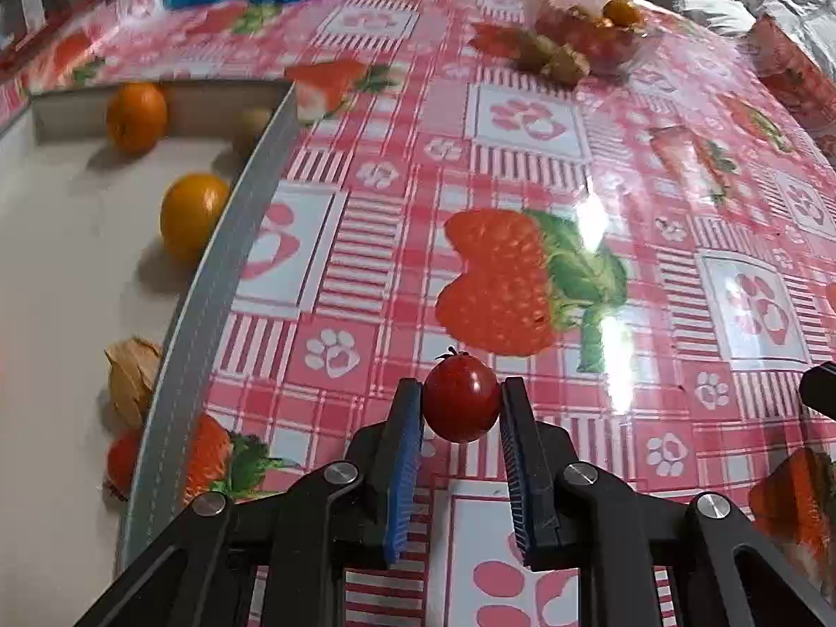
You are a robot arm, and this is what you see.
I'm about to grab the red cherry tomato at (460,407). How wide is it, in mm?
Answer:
23
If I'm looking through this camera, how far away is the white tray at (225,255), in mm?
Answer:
138
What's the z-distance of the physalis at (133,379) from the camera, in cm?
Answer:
10.2
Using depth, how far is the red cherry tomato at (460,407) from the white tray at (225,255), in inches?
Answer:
3.8
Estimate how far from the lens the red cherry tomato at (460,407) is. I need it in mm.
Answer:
110
